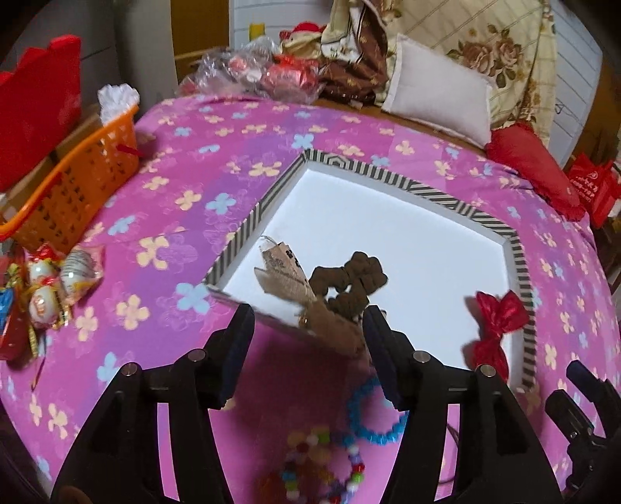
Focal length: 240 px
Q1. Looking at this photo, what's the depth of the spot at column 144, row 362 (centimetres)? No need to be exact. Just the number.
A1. 16

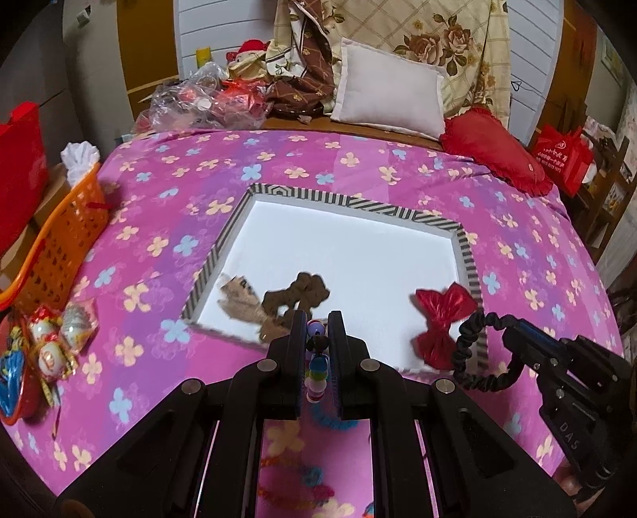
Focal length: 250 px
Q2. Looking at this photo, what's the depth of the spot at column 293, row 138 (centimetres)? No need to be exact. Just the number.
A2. 54

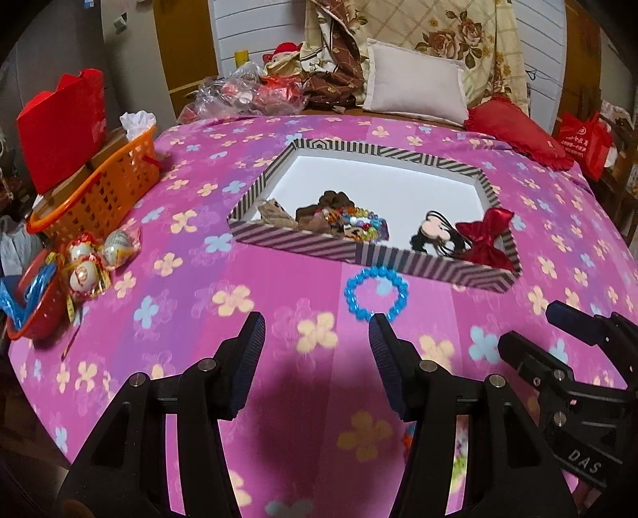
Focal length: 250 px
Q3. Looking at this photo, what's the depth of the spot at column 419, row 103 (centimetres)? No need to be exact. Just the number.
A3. 68

